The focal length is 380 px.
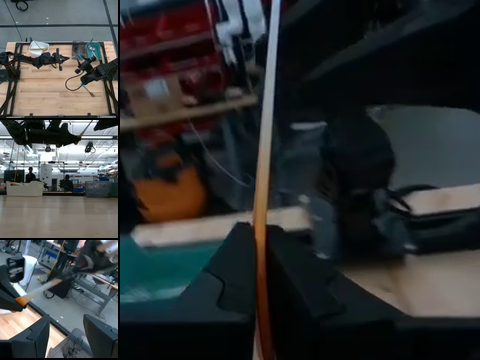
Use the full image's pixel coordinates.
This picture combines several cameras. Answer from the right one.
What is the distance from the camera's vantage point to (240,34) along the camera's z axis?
2.254 metres

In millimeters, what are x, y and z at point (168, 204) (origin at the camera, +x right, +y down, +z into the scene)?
(-873, 162, 2379)

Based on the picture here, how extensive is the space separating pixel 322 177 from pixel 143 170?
89.22 inches

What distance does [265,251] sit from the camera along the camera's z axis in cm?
8.9

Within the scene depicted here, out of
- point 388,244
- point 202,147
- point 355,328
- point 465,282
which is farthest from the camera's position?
point 202,147

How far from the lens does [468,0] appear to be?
5.69 inches

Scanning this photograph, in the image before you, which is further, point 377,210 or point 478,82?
point 377,210

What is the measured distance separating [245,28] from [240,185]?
3.780 feet

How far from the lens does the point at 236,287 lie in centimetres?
6.7

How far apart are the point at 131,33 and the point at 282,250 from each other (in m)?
3.789

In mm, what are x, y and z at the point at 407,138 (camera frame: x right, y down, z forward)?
(928, -368, 3544)

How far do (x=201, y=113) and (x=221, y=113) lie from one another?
0.665 feet

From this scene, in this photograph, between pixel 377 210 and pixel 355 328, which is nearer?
pixel 355 328

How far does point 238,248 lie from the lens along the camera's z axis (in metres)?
0.086

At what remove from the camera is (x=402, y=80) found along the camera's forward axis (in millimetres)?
157

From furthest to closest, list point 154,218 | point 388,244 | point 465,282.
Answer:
point 154,218 > point 388,244 > point 465,282

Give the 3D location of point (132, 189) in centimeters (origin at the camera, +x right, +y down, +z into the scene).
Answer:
(-117.3, 6.6, 246.9)

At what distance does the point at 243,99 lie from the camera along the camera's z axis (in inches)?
95.16

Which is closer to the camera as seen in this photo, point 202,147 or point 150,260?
point 150,260

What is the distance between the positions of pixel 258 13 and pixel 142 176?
50.63 inches

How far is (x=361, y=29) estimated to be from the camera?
0.209 m

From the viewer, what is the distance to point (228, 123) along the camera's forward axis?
2662mm
